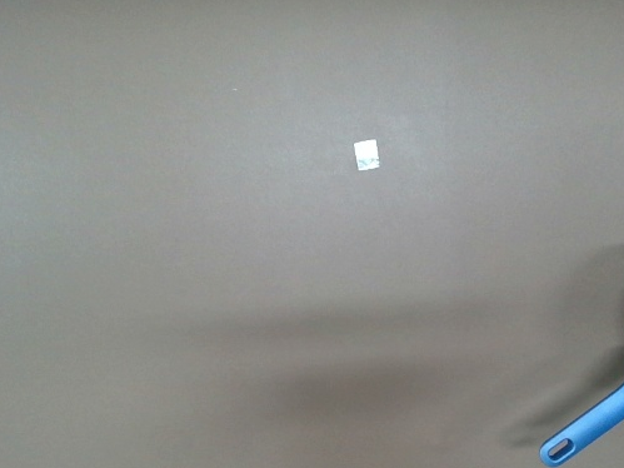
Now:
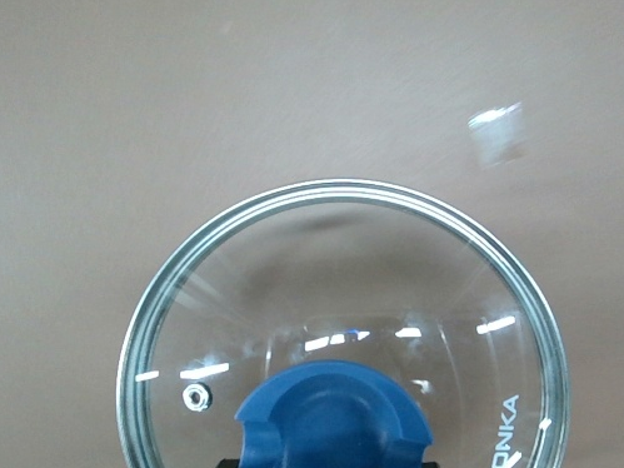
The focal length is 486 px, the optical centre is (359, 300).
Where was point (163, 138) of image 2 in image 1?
[194, 134]
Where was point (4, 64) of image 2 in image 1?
[119, 90]
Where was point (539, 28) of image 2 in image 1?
[386, 98]
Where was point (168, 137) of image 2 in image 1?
[196, 133]
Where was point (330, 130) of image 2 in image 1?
[279, 138]
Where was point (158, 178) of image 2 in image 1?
[189, 154]
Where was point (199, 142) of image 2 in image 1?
[212, 137]
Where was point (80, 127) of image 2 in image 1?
[152, 124]
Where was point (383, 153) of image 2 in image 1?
[305, 152]
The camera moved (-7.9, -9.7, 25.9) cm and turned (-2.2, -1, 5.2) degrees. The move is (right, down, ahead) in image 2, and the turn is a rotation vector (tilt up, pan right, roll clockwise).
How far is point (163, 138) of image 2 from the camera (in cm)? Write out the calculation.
In image 1: (194, 134)
Lens distortion: small
Corrected for the turn = (194, 134) rotated by (2.2, 1, -5.2) degrees = (186, 129)
Disparity in x = 186 - 163 = 23 px
Pixels from centre = 186 - 359 = -173 px
Depth = (focal length × move right - pixels from centre × move ahead) / disparity = (486 × (-7.9) - (-173) × 25.9) / 23 = (-3839.4 - (-4480.7)) / 23 = 641.3 / 23 = 27.9 cm
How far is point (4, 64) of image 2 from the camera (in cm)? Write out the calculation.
In image 1: (119, 90)
Lens distortion: small
Corrected for the turn = (119, 90) rotated by (2.2, 1, -5.2) degrees = (107, 92)
Disparity in x = 107 - 4 = 103 px
Pixels from centre = 107 - 359 = -252 px
Depth = (focal length × move right - pixels from centre × move ahead) / disparity = (486 × (-7.9) - (-252) × 25.9) / 103 = (-3839.4 - (-6526.8)) / 103 = 2687.4 / 103 = 26.1 cm
